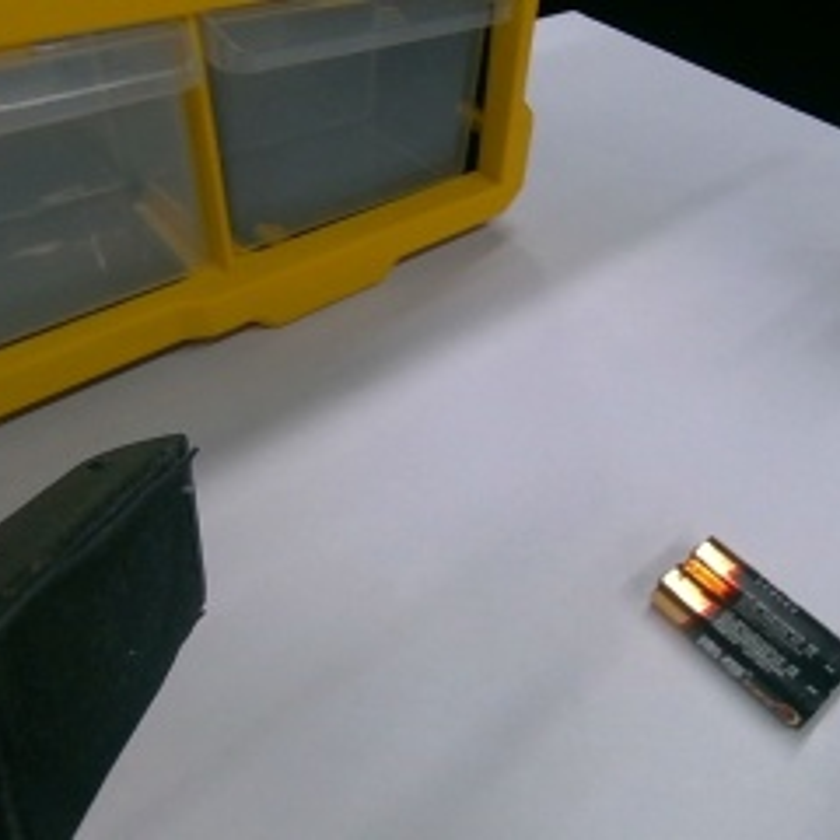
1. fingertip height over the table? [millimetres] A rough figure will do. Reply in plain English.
I'd estimate 98 mm.
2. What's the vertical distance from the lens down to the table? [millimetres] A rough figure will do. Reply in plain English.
The camera is at 185 mm.
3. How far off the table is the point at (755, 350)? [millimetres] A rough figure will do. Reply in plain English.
Its height is 0 mm.
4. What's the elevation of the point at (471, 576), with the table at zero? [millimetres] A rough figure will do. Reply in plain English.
It's 0 mm up.
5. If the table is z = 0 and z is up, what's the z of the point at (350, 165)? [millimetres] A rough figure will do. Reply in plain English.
Its height is 45 mm.
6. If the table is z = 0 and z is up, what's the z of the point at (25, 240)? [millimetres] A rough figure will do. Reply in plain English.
It's 53 mm up.
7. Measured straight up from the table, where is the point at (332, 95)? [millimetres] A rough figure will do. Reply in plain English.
It's 71 mm up.
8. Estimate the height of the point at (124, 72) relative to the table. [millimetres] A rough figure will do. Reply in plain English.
Its height is 98 mm.
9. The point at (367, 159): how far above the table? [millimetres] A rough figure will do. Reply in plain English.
It's 44 mm up.
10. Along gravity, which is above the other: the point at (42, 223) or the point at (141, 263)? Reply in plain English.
The point at (42, 223) is higher.
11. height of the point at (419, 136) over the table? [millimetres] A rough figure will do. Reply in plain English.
Its height is 47 mm.
